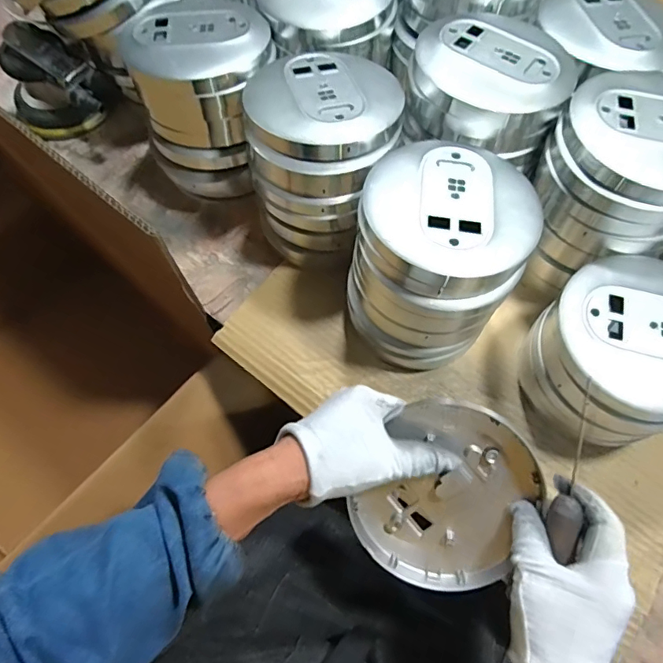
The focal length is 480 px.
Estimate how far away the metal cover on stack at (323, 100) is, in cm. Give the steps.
Edge pixels: (242, 106), (404, 106)
True span ≈ 14.0 cm
Apparent span = 404 - 242 = 162 px
Distance = focal length × true span / apparent span = 480 × 14.0 / 162 = 41.5 cm
